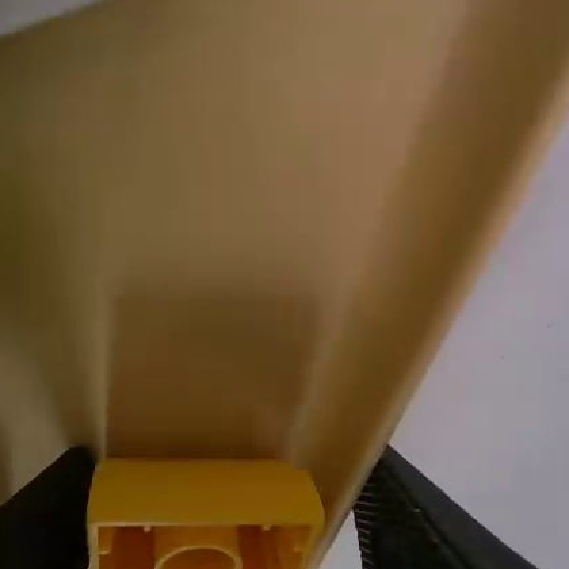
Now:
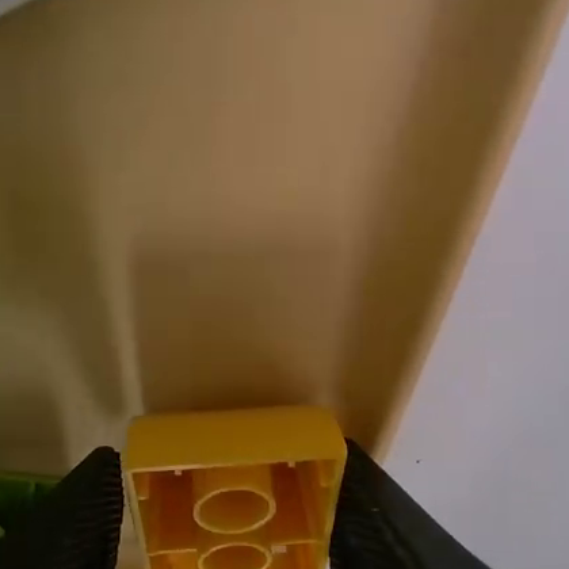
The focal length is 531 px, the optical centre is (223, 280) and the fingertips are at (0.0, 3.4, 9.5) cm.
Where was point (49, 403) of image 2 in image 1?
[3, 438]
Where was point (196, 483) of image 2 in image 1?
[160, 539]
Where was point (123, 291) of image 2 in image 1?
[100, 332]
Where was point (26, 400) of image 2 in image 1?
out of view
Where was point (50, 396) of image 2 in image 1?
[6, 432]
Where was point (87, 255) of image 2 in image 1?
[64, 290]
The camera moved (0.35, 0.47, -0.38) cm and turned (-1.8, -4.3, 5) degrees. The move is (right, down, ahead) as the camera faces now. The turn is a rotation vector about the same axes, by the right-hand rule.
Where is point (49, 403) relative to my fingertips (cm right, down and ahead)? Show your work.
In image 1: (3, 438)
Lens distortion: small
Corrected for the turn = (3, 438) rotated by (1.8, 4.3, -5) degrees = (63, 432)
Disparity in y = 432 - 403 = 29 px
Pixels from centre = 432 - 280 = 152 px
Depth = (focal length * move down - pixels from centre * move ahead) / disparity = (531 * 0.47 - 152 * (-0.38)) / 29 = (249.57 - (-57.76)) / 29 = 307.33 / 29 = 10.6 cm
Right of the camera = (x - centre x) * depth / focal length = (49 - 223) * 10.6 / 531 = -3.5 cm
Down from the camera = (y - centre y) * depth / focal length = (403 - 280) * 10.6 / 531 = 2.5 cm
Offset = (right, down, depth) - fingertips = (-3.5, 2.5, 10.6) - (0.0, 3.4, 9.5) = (-3.5, -0.9, 1.1) cm
Between the fingers? maybe
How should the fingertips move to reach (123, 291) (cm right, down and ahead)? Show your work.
In image 1: (100, 332)
Lens distortion: small
Corrected for the turn = (100, 332) rotated by (1.8, 4.3, -5) degrees = (146, 323)
Disparity in y = 323 - 291 = 32 px
Pixels from centre = 323 - 280 = 43 px
Depth = (focal length * move down - pixels from centre * move ahead) / disparity = (531 * 0.47 - 43 * (-0.38)) / 32 = (249.57 - (-16.34)) / 32 = 265.91 / 32 = 8.3 cm
Right of the camera = (x - centre x) * depth / focal length = (123 - 223) * 8.3 / 531 = -1.6 cm
Down from the camera = (y - centre y) * depth / focal length = (291 - 280) * 8.3 / 531 = 0.2 cm
Offset = (right, down, depth) - fingertips = (-1.6, 0.2, 8.3) - (0.0, 3.4, 9.5) = (-1.6, -3.2, -1.2) cm
Between the fingers? no
